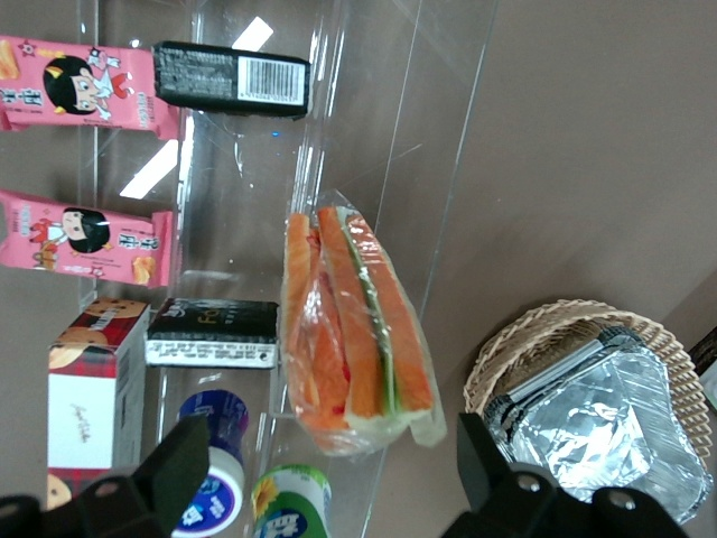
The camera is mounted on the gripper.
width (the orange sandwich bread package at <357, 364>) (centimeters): 5
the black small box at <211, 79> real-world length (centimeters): 7
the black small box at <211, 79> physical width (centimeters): 3
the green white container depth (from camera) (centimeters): 25
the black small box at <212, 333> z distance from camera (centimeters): 25
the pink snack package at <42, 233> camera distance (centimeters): 29
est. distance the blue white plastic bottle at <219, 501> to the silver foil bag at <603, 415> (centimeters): 37
